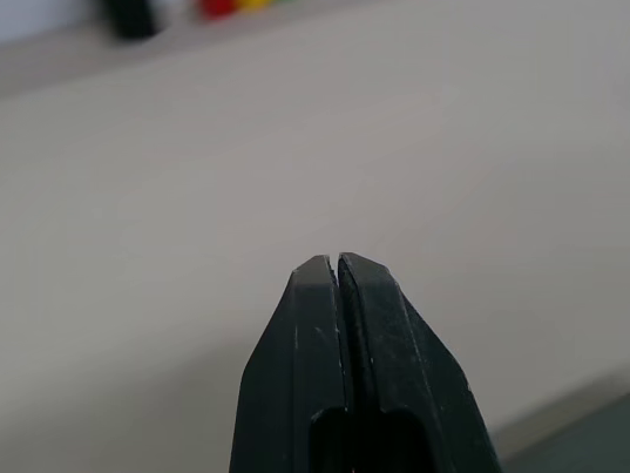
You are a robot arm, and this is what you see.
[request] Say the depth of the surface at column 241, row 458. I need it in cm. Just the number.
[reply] 5.5
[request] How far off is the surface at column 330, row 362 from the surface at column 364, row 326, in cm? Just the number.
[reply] 0.9
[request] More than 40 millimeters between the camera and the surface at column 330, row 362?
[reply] Yes.
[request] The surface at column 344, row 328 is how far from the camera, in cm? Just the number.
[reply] 7.4
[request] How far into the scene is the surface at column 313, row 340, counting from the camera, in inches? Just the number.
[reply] 2.7
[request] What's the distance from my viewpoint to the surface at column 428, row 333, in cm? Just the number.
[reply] 7.2
